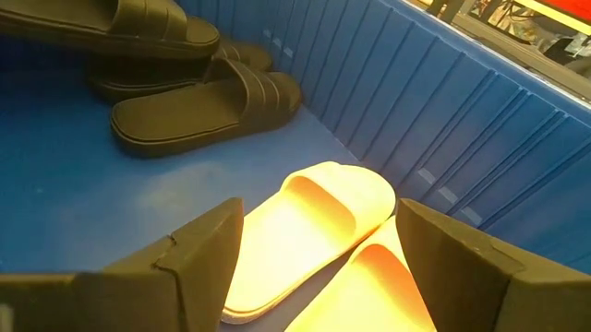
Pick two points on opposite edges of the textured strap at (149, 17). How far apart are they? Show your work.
Real span ≈ 7.8 cm
Edge pixels: (115, 15), (186, 21)
Span in pixels = sqrt((186 - 115)^2 + (21 - 15)^2) = 71 px
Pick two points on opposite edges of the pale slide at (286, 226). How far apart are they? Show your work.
Real span ≈ 8.6 cm
Edge pixels: (267, 200), (318, 269)
Span in pixels = sqrt((318 - 267)^2 + (269 - 200)^2) = 86 px
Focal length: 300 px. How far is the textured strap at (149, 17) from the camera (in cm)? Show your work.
Distance = focal length * real span / span in pixels = 300 * 7.8 / 71 = 33.0 cm
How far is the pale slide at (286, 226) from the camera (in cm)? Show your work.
Distance = focal length * real span / span in pixels = 300 * 8.6 / 86 = 30.0 cm
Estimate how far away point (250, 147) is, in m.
0.392
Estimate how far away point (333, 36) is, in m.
0.394
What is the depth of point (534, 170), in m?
0.269
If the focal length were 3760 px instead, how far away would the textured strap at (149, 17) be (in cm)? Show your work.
Distance = focal length * real span / span in pixels = 3760 * 7.8 / 71 = 413.1 cm
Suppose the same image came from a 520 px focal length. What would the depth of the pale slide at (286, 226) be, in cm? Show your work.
Distance = focal length * real span / span in pixels = 520 * 8.6 / 86 = 52.0 cm
